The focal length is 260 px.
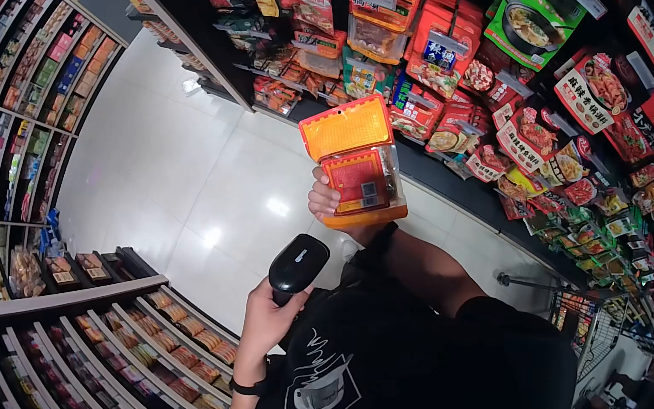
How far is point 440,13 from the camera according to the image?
1.749ft

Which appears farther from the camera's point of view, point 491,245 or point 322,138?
point 491,245

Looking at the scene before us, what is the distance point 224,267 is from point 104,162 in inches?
61.43

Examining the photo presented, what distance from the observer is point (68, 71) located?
1.27 m

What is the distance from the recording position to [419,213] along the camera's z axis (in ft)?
5.15

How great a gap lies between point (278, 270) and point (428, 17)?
28.82 inches

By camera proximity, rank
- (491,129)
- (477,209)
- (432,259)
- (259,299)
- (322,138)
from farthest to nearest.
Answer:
1. (477,209)
2. (491,129)
3. (322,138)
4. (432,259)
5. (259,299)

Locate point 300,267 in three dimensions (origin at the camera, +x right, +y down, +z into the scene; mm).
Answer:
(-37, 90, 367)

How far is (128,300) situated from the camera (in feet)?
3.86

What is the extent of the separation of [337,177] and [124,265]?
1881 millimetres

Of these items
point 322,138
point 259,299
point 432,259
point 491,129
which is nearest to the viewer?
point 259,299

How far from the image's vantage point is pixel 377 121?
1.509 ft

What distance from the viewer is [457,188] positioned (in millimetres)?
1484

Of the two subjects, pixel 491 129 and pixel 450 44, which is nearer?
pixel 450 44

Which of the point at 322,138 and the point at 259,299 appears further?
the point at 322,138

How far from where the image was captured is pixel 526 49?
40.2 centimetres

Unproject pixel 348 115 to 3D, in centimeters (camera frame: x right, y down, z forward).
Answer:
(4.4, -17.1, 48.4)

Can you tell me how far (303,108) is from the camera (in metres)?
1.59

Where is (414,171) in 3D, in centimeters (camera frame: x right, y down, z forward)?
(52.5, -19.3, 149.8)

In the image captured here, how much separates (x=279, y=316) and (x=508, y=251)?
1723mm

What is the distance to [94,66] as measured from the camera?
156.6 centimetres

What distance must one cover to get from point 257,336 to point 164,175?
73.20 inches

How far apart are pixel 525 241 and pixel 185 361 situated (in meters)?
2.21
